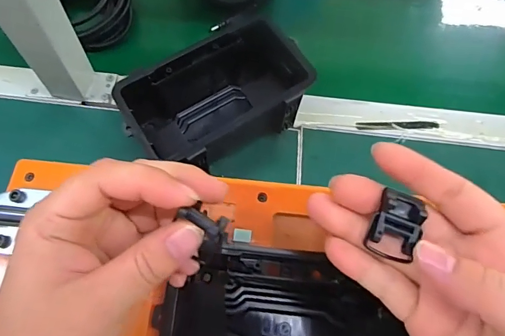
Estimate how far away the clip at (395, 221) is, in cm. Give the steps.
Edges: (410, 194), (385, 259)
Actual size ~ 3.3 cm
Size in the image = sqrt((410 - 385)**2 + (259 - 194)**2) = 70 px
Focal length ~ 390 px
Depth = focal length * actual size / size in the image = 390 * 3.3 / 70 = 18.4 cm
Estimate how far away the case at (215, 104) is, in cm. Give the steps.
Edges: (135, 139), (303, 54)
Actual size ~ 19.1 cm
Size in the image = sqrt((303 - 135)**2 + (139 - 54)**2) = 188 px
Depth = focal length * actual size / size in the image = 390 * 19.1 / 188 = 39.6 cm
